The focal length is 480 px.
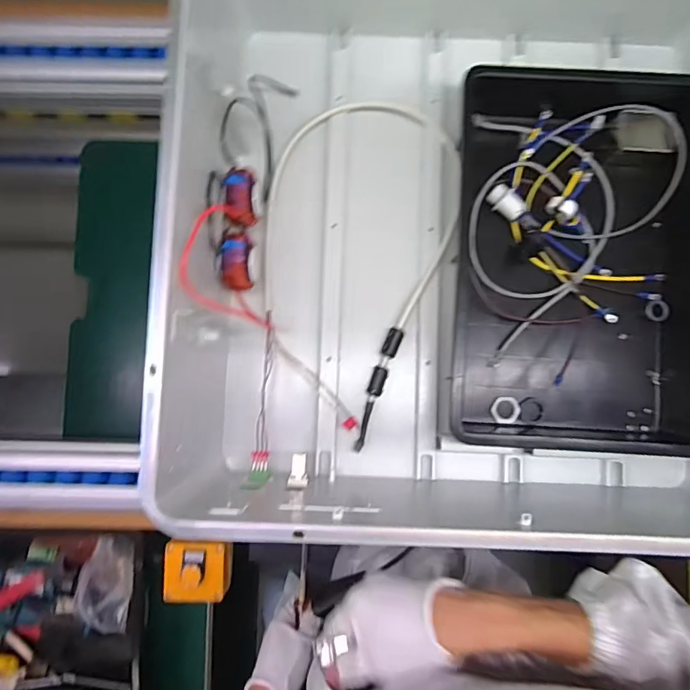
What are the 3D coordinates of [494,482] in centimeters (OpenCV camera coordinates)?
(18.6, 17.1, 59.7)

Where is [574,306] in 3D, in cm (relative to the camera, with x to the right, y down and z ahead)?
(28.6, -4.8, 59.7)

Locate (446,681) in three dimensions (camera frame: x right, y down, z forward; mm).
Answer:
(70, 231, 330)

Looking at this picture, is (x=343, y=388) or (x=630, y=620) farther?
(x=343, y=388)

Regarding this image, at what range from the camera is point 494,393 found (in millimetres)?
597

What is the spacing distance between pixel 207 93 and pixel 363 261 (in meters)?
0.26

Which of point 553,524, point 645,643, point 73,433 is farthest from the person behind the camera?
point 73,433

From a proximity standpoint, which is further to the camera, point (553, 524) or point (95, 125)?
point (95, 125)

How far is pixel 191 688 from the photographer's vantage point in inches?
27.81

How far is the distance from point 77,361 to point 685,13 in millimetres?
1135

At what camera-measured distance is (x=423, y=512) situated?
59.1 centimetres

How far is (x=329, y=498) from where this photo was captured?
0.59m

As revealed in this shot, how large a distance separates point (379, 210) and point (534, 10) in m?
0.37

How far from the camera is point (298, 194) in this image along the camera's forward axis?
0.63 meters

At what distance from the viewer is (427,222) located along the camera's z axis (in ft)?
2.05

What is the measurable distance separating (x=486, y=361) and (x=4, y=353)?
1765mm

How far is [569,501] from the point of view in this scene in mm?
595

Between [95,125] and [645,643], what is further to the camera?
[95,125]

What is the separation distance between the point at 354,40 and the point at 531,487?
24.32 inches

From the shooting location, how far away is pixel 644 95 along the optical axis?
583 mm

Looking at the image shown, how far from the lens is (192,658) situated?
708mm

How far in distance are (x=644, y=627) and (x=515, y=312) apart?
36.4 cm

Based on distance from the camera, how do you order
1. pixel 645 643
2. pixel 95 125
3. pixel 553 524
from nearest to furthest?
pixel 645 643 < pixel 553 524 < pixel 95 125
